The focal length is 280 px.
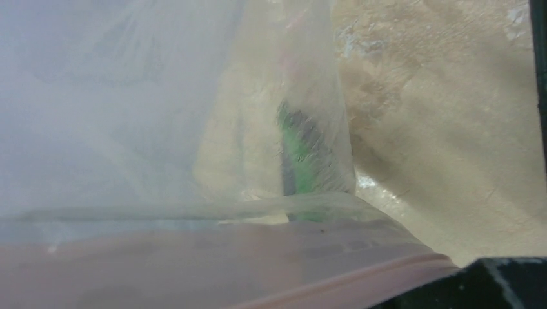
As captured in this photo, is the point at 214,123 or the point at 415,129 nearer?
the point at 415,129

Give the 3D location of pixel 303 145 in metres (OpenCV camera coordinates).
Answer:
(0.025, -0.012, 0.278)

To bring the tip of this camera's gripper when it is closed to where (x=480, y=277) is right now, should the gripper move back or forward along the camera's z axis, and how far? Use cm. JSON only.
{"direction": "back", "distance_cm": 11.3}

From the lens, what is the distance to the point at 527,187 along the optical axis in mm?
197

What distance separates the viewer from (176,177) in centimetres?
25.1

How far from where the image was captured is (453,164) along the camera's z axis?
0.230 m

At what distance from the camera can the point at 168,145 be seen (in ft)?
0.848

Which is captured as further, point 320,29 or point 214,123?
point 320,29

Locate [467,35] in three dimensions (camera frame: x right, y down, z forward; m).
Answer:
(0.150, -0.098, 0.220)

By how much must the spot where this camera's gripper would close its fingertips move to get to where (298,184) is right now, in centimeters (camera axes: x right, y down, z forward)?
(2.1, -1.1, 12.3)

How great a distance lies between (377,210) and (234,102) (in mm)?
179

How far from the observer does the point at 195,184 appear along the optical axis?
25.2 centimetres

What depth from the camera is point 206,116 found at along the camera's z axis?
27.6 cm

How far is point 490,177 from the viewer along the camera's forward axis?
21.2 centimetres

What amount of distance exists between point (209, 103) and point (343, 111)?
139 millimetres

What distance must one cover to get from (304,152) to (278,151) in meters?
0.026

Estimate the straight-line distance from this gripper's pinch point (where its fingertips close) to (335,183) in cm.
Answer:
15.0

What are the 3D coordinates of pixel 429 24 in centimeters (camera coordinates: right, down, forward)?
(13.1, -11.6, 24.0)

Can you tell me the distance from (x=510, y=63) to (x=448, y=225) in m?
0.133

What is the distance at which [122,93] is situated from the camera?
0.847 feet

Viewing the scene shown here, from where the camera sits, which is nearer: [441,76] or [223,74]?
[441,76]

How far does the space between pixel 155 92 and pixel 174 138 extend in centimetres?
4.9

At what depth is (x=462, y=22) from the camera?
0.730ft

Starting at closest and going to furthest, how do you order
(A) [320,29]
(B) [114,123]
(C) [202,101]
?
(B) [114,123], (C) [202,101], (A) [320,29]

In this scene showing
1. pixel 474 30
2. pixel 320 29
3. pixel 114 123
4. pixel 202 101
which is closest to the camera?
pixel 474 30

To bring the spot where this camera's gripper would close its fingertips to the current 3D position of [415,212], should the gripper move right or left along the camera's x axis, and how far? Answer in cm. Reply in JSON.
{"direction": "right", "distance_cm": 12.8}

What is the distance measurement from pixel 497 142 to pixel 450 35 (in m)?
0.095
